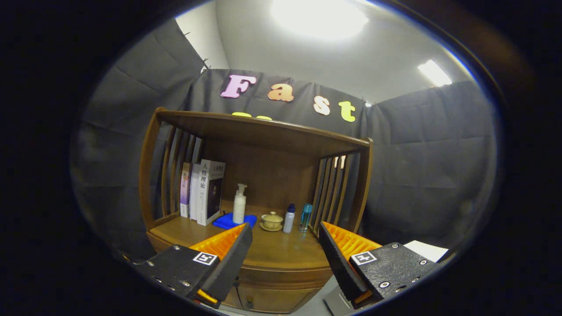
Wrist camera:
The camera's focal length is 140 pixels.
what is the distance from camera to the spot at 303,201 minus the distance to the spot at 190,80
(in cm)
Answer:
About -20.5cm
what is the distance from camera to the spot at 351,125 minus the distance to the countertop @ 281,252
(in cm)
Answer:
About 78.3cm
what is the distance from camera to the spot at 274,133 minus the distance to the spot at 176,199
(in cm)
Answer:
About -6.0cm
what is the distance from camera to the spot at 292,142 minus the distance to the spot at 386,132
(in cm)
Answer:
About -57.8cm
